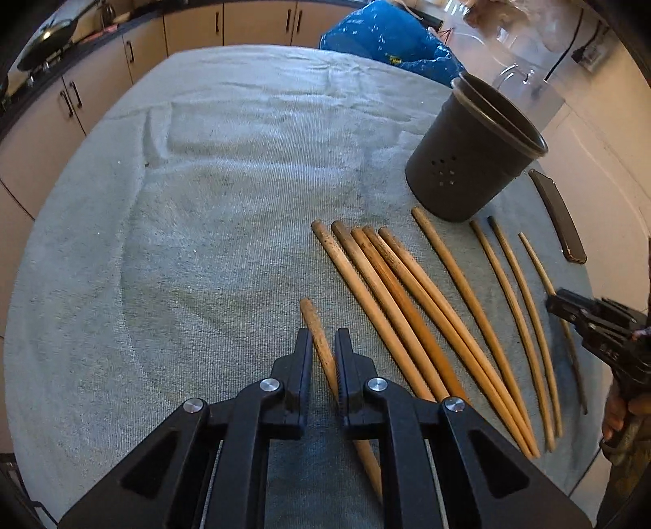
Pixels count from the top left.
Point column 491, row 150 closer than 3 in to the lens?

No.

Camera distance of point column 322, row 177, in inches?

Roughly 6.8 in.

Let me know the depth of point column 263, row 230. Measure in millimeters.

Roughly 146 mm.

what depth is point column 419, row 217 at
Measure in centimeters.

Roughly 17.2 cm.

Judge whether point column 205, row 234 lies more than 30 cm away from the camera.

No.

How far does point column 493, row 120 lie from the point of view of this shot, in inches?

Roughly 3.9 in.

